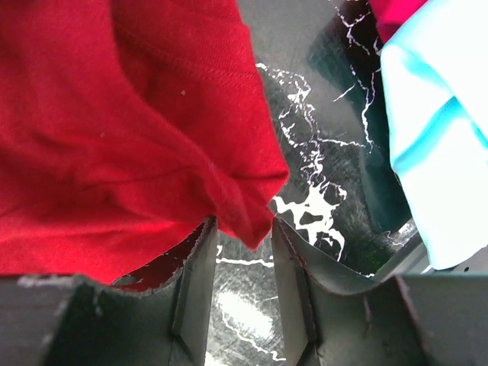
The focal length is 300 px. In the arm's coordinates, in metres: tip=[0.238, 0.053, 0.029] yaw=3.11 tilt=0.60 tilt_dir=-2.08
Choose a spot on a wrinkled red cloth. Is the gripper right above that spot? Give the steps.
Wrinkled red cloth: pixel (392, 13)
Spot straight below the gripper: (243, 225)
Gap right in the picture ≈ 0.074 m
Gap up in the picture ≈ 0.096 m
Picture right, in the arm's axes = (cos(yaw), sin(yaw)) = (cos(3.11), sin(3.11)) = (-1.000, 0.032)
Picture up, in the arm's axes = (-sin(yaw), cos(yaw)) = (-0.032, -1.000)
Move = gap right × picture right + gap up × picture up = 0.074 × (-1.000, 0.032) + 0.096 × (-0.032, -1.000) = (-0.077, -0.094) m
Target = tip + move = (0.238, 0.053) + (-0.077, -0.094) = (0.161, -0.041) m
Distance to move = √((-0.077)² + (-0.094)²) = 0.122 m
Lined up (within 0.02 m)? 0.122 ≥ 0.02, so no
